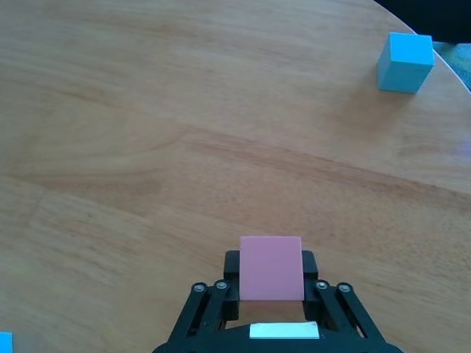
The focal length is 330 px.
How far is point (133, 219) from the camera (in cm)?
21.4
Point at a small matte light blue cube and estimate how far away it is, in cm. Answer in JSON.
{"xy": [407, 60], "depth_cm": 23.3}
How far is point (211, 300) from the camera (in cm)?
13.6
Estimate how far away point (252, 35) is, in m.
0.290
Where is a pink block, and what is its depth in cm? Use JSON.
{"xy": [270, 259], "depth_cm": 15.3}
